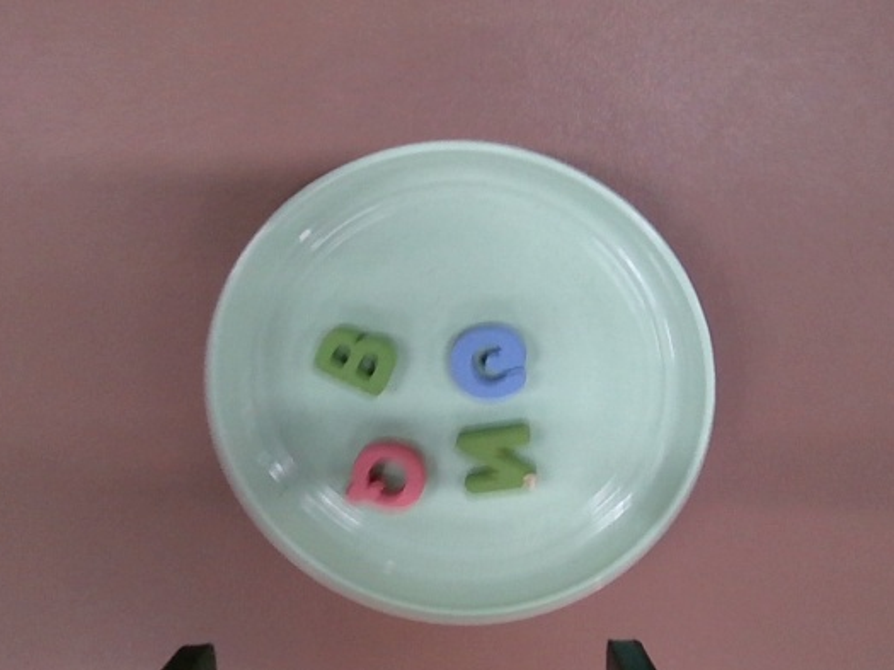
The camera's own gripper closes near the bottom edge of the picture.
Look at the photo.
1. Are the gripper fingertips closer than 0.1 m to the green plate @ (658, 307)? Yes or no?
No.
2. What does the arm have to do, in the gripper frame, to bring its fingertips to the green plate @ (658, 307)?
Right by 0.089 m, up by 0.089 m and forward by 0.097 m.
